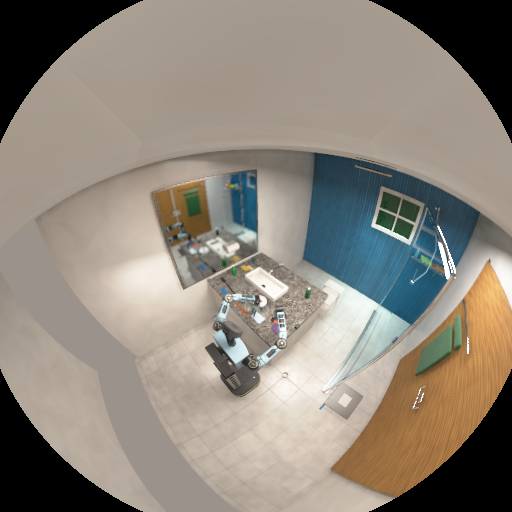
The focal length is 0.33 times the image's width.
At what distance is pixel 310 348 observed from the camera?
227.9 cm

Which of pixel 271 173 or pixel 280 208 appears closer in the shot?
pixel 271 173

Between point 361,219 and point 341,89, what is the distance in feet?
10.555

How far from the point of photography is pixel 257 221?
98.27 inches

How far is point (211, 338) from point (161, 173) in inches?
96.50

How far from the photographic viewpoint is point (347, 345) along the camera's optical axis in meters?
2.223

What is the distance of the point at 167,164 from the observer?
133.8 cm

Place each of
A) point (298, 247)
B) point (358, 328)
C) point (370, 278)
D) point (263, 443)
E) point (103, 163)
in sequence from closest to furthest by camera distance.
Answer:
point (103, 163) → point (263, 443) → point (358, 328) → point (370, 278) → point (298, 247)

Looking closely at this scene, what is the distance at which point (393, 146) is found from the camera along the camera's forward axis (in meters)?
0.089

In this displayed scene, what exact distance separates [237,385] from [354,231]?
10.215 ft

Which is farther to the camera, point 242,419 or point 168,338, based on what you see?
point 168,338

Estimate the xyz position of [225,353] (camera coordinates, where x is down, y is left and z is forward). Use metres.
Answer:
(0.758, 0.237, 1.146)

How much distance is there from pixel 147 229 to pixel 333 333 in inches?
121.13

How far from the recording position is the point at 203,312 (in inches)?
103.09

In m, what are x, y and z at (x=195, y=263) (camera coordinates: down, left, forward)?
(0.097, 0.783, 2.085)

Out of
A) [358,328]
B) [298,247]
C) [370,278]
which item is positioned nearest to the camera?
[358,328]

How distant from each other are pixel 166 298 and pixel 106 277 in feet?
2.880

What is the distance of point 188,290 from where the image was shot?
7.288ft

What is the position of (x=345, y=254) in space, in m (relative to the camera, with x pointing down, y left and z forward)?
(-0.031, -1.837, 3.130)

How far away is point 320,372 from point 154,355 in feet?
8.627

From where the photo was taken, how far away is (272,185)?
7.872 feet

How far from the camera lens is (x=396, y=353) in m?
1.865
